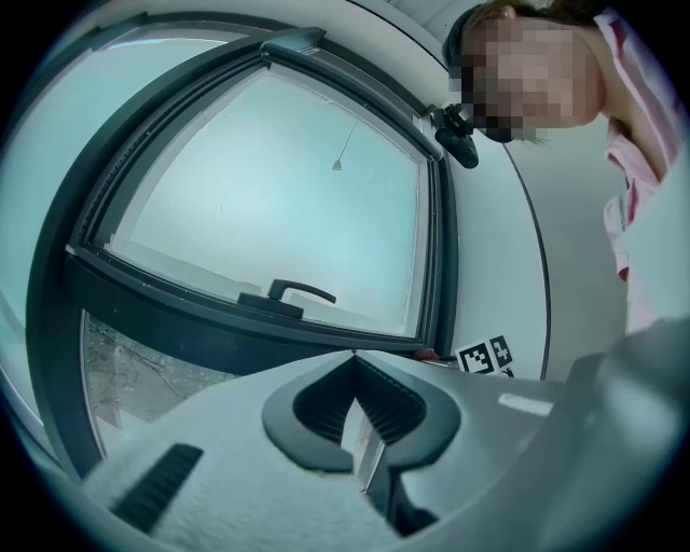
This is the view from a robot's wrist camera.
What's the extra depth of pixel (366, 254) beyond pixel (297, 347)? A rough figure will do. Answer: Approximately 177 millimetres
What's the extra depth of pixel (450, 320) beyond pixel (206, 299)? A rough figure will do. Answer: Approximately 215 millimetres
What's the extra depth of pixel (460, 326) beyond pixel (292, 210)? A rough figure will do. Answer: Approximately 69 millimetres
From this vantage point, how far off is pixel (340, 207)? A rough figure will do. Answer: Approximately 405 millimetres
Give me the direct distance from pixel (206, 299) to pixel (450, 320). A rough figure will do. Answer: Approximately 558 millimetres
